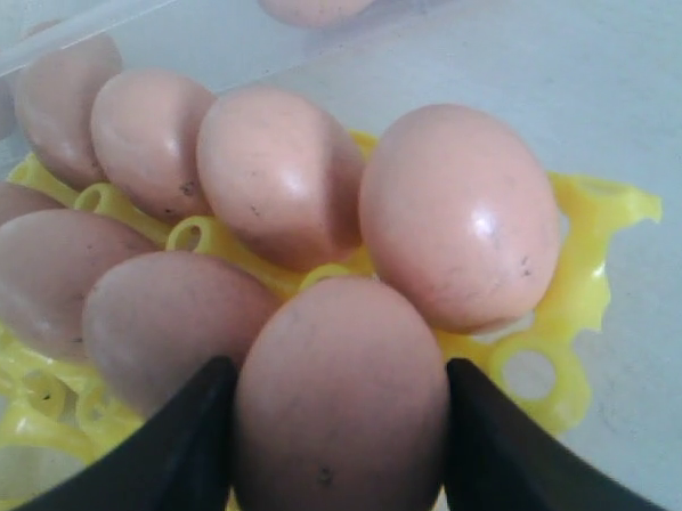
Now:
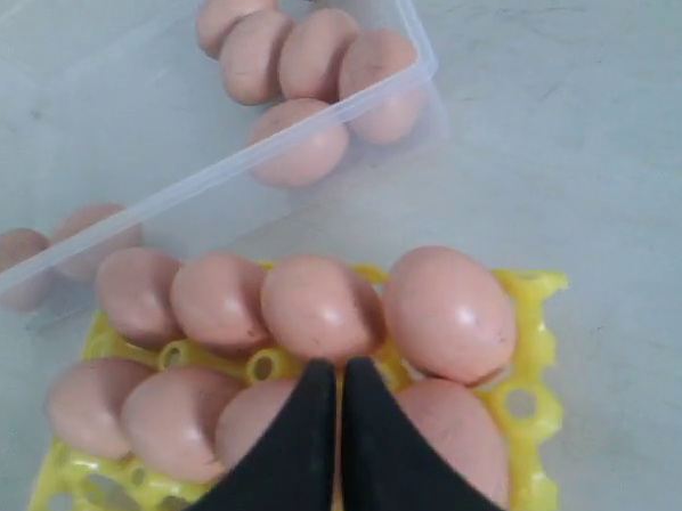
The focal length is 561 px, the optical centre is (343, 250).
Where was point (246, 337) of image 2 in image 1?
[179, 194]
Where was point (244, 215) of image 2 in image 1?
[234, 53]
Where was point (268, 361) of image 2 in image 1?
[197, 231]
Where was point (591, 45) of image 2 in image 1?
out of view
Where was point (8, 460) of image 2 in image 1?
out of view
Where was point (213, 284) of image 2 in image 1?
[145, 110]
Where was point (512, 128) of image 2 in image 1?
out of view
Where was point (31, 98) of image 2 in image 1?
out of view
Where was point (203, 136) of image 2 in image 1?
out of view
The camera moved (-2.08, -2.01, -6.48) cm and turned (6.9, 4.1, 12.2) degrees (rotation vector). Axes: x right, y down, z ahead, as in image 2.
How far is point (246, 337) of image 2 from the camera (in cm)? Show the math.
Match in image 1: (179, 194)
Lens distortion: small
With the camera's turn undone = (179, 194) rotated by (-6.9, -4.1, -12.2) degrees = (134, 302)
Disparity in x = 134 - 246 = -112 px
Pixels from centre = 134 - 343 = -209 px
Depth = (focal length × move right - pixels from centre × move ahead) / disparity = (561 × (-2.08) - (-209) × (-6.48)) / (-112) = (-1166.88 - 1354.32) / (-112) = -2521.2 / (-112) = 22.5 cm
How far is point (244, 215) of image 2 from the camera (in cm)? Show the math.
Match in image 1: (234, 53)
Lens distortion: small
With the camera's turn undone = (234, 53) rotated by (-6.9, -4.1, -12.2) degrees = (164, 154)
Disparity in x = 164 - 244 = -80 px
Pixels from centre = 164 - 343 = -179 px
Depth = (focal length × move right - pixels from centre × move ahead) / disparity = (561 × (-2.08) - (-179) × (-6.48)) / (-80) = (-1166.88 - 1159.92) / (-80) = -2326.8 / (-80) = 29.1 cm
